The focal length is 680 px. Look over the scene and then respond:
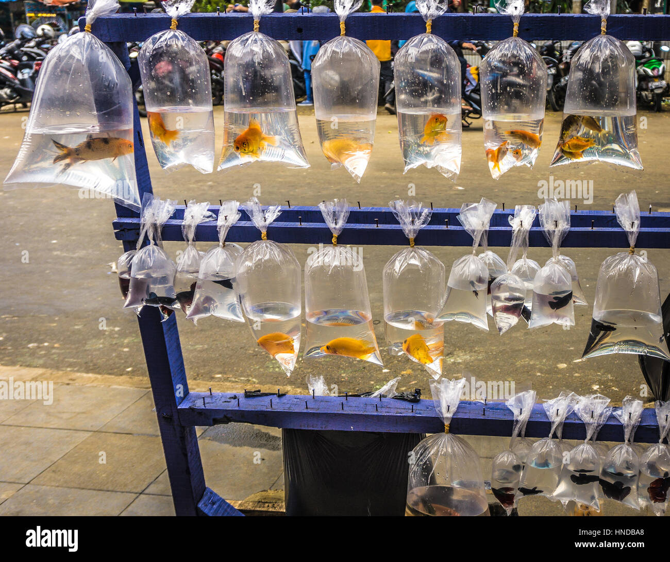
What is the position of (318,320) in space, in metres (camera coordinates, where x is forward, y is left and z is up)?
(1.89, 0.05, -0.11)

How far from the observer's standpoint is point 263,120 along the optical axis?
172cm

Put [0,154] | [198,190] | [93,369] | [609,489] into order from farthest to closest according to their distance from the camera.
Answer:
1. [0,154]
2. [198,190]
3. [93,369]
4. [609,489]

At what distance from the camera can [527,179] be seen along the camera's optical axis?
7172mm

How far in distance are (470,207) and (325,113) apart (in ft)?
1.46

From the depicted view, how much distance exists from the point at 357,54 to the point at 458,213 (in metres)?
0.50

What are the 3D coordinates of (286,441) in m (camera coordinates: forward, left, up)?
(2.17, 0.16, -0.52)

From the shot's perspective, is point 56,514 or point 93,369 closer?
point 56,514

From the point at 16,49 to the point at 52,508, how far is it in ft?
39.9

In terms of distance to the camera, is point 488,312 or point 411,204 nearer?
point 411,204

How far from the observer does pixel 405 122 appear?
5.65 feet

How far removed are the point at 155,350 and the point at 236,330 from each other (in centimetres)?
220

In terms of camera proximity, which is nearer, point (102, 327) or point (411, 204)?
point (411, 204)

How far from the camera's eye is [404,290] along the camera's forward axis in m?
1.88

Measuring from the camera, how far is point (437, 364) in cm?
190

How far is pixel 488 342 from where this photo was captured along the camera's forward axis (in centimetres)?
406

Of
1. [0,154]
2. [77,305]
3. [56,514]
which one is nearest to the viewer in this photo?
[56,514]

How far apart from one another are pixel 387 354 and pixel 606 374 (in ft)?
3.89

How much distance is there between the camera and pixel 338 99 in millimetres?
1711

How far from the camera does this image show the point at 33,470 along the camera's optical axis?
9.56 ft

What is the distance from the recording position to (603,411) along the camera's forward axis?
1.90m

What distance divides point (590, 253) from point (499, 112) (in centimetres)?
396

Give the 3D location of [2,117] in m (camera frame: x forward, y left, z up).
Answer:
(11.62, 5.69, 2.80)
